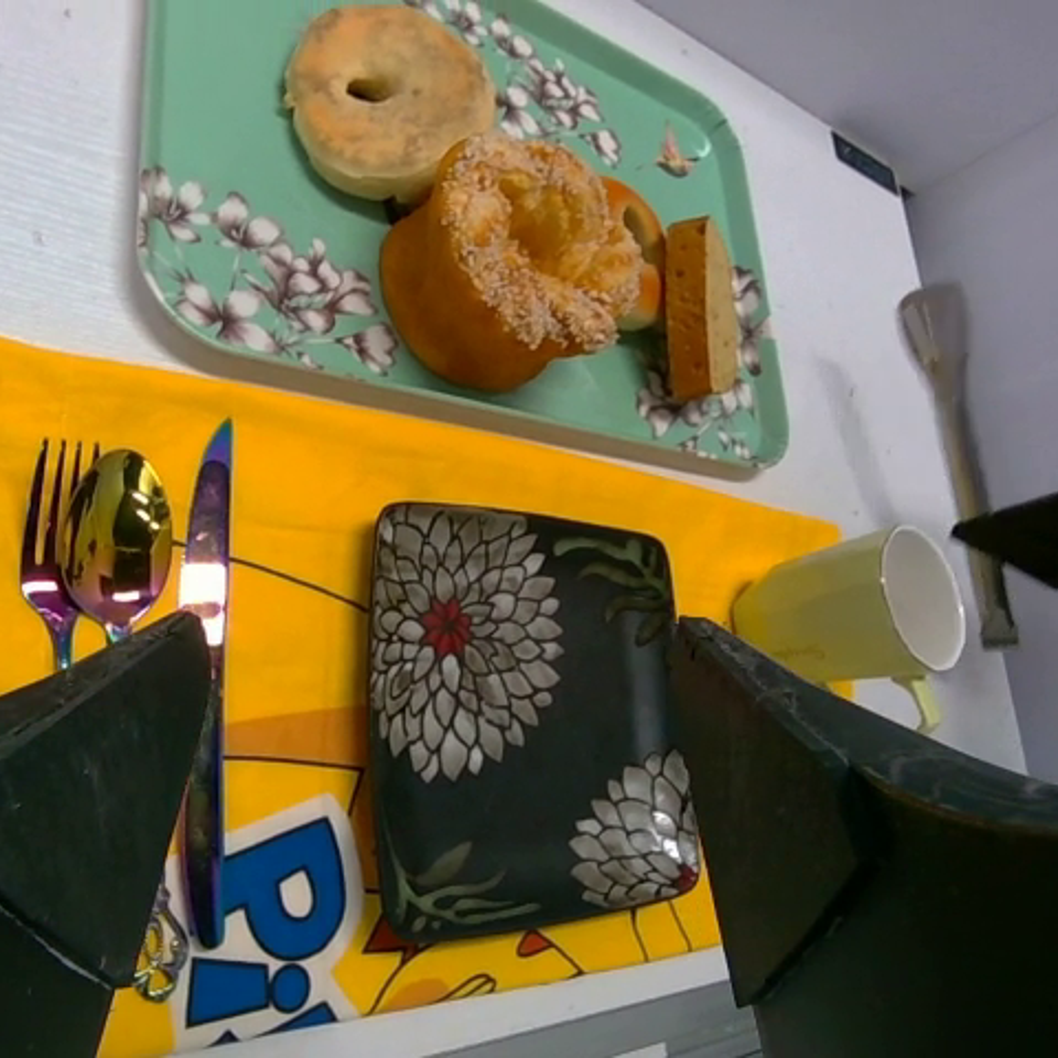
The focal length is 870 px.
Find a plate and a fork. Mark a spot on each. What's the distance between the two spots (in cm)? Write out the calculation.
Plate: at (519, 706), depth: about 43.1 cm
Fork: at (49, 549), depth: about 32.6 cm
Offset across the image: about 20.0 cm
Depth offset = 43.1 - 32.6 = 10.5 cm
Straight-line distance = sqrt(offset across the image^2 + depth offset^2) = sqrt(20.0^2 + 10.5^2) = 22.6 cm
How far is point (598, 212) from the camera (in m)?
0.443
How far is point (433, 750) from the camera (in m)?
0.396
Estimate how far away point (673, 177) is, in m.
0.636
